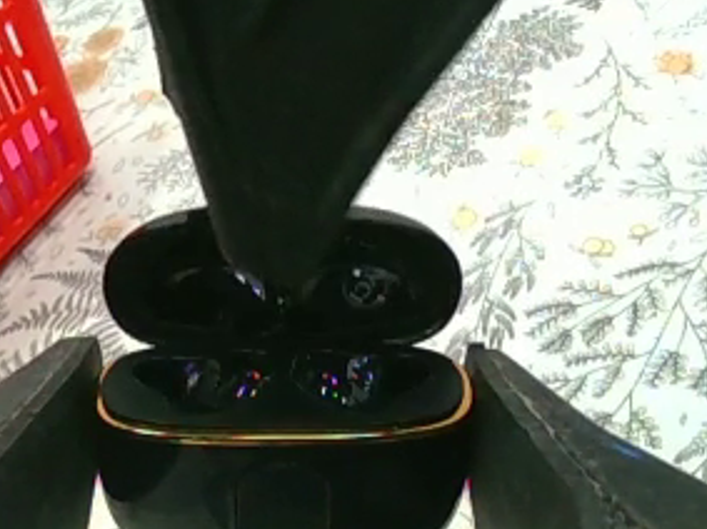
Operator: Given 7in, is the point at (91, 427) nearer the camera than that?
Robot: Yes.
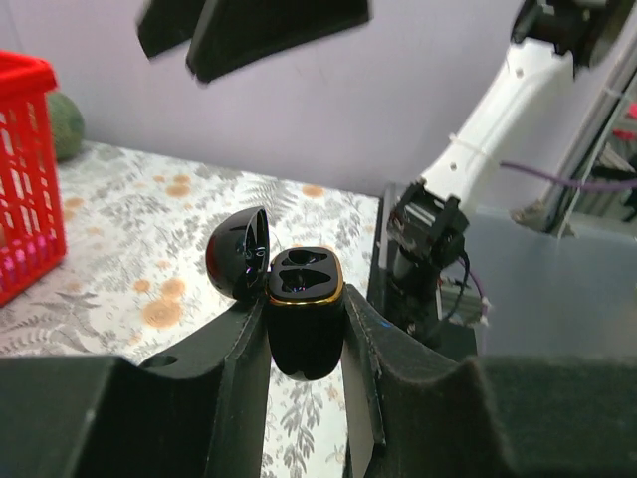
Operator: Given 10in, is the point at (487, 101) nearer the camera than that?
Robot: No.
